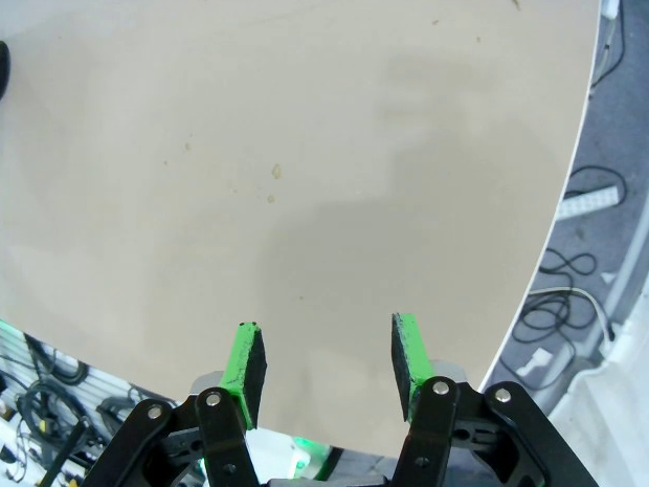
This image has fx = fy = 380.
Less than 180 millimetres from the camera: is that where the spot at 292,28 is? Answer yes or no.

No

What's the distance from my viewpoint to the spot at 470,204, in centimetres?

About 27.4 centimetres

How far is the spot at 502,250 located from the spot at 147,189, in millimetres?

About 304 millimetres

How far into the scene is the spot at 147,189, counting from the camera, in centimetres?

About 30.6 centimetres

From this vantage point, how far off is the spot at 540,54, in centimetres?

About 22.5 centimetres

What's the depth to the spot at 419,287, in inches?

About 12.0 inches

